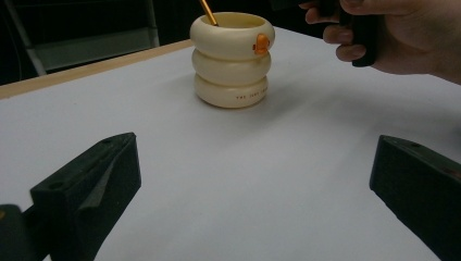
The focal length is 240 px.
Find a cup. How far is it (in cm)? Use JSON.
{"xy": [231, 56], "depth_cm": 26.2}
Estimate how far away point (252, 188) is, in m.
0.211
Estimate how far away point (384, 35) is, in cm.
24.9
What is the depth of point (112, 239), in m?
0.169
